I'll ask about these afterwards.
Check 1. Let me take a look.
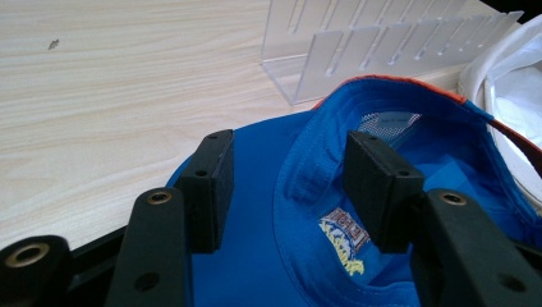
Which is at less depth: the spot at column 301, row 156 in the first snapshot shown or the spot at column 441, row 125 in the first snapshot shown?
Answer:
The spot at column 301, row 156 in the first snapshot shown is in front.
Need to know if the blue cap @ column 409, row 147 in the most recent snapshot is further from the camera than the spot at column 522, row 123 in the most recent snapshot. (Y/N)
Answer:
N
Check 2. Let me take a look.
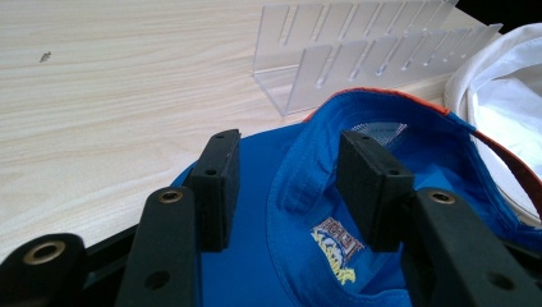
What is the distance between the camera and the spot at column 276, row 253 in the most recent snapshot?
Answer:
Roughly 0.165 metres.
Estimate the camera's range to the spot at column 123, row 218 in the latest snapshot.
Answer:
That's 0.168 metres.
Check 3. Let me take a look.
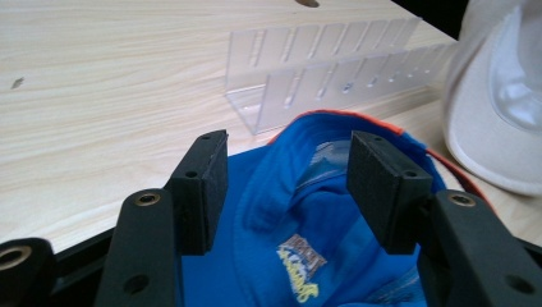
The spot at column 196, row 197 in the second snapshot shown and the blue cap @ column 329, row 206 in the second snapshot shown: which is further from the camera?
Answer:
Farther: the blue cap @ column 329, row 206 in the second snapshot shown
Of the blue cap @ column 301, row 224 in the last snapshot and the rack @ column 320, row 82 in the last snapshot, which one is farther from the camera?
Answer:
Probably the rack.
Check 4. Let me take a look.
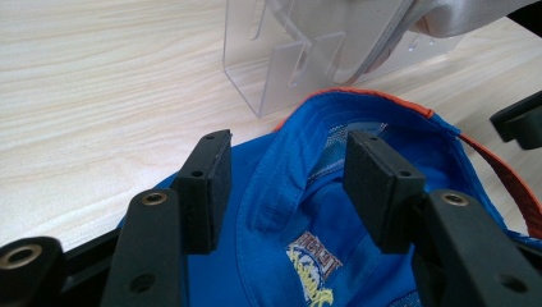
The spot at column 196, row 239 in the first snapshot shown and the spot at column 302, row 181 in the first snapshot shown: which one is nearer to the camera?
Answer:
The spot at column 196, row 239 in the first snapshot shown.
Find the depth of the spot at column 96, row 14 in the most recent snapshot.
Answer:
The camera is 0.270 metres from the spot at column 96, row 14 in the most recent snapshot.
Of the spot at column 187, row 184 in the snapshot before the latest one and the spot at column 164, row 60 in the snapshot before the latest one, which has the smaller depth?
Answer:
Closer: the spot at column 187, row 184 in the snapshot before the latest one
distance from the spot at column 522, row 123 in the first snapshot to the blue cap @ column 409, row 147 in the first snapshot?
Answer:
It's about 0.172 metres.
